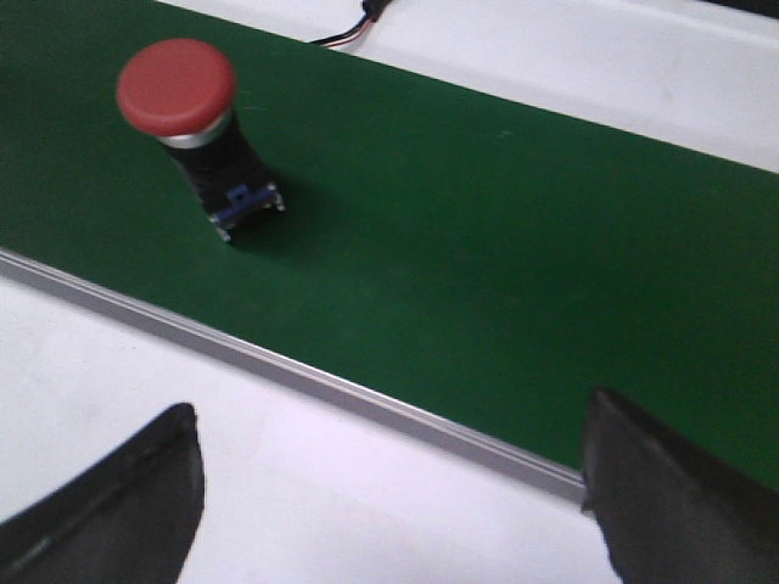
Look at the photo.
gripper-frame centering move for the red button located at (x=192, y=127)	6.3 centimetres left and 4.9 centimetres up
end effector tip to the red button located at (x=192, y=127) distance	12.0 centimetres
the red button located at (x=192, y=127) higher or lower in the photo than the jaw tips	higher
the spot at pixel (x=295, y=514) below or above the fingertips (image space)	below
